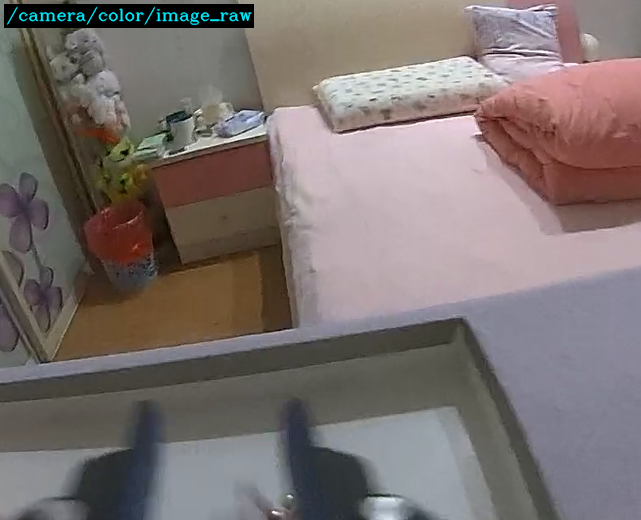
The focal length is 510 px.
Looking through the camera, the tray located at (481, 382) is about 0.2 metres away.
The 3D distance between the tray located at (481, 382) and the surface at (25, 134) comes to 1.9 metres.
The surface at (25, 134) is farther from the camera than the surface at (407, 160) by 0.3 metres.
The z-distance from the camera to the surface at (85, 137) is 1.8 metres.
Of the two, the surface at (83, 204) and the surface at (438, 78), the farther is the surface at (83, 204).
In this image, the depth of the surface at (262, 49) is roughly 1.9 metres.
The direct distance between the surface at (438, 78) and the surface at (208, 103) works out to 0.9 metres.
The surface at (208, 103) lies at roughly 1.9 metres from the camera.
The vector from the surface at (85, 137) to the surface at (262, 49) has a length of 0.8 metres.
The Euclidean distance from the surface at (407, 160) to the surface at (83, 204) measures 1.4 metres.
